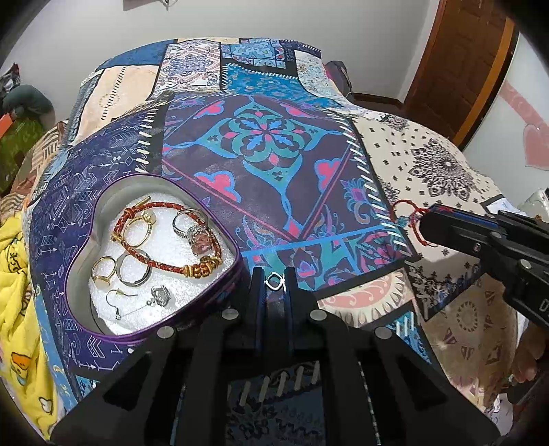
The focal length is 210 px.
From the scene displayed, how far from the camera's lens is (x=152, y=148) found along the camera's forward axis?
0.510ft

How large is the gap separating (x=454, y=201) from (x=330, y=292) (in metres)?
0.17

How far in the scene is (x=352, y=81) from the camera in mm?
1402

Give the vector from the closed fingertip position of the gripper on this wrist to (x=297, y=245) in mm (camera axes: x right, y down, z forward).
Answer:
(15, -18, 12)

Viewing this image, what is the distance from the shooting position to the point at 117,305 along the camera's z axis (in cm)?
7.8

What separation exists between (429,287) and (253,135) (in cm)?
20.0

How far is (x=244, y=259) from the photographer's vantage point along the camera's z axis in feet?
0.43

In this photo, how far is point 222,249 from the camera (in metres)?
0.10

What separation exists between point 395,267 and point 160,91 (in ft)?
1.75

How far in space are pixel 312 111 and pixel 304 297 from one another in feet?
0.69

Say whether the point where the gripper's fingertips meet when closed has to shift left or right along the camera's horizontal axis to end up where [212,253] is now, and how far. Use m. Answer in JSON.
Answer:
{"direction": "left", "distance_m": 0.031}

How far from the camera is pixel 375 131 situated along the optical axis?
0.22 m

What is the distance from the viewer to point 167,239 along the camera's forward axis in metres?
0.10

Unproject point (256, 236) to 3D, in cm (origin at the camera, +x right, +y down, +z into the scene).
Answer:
(-1.3, 1.0, 14.0)

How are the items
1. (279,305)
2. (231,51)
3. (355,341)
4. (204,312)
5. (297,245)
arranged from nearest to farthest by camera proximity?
(355,341), (204,312), (279,305), (297,245), (231,51)

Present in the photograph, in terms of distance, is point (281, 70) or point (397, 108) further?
point (397, 108)

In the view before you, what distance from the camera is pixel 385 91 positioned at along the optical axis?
1551 millimetres

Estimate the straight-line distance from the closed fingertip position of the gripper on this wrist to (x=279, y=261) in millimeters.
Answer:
10

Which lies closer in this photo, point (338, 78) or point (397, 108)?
point (338, 78)

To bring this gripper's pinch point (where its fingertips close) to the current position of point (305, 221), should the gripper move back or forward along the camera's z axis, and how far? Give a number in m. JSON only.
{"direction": "forward", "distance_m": 0.023}

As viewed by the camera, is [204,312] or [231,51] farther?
[231,51]

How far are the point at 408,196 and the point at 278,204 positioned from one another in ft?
0.46

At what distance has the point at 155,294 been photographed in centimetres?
8.5

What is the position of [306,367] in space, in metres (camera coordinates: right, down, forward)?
(0.017, 0.081, 0.095)

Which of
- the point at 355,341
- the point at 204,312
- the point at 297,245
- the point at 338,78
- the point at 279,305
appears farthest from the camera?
the point at 338,78

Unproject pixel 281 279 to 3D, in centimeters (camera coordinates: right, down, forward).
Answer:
(0.4, 3.6, 12.7)

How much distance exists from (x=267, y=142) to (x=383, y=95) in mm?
2120
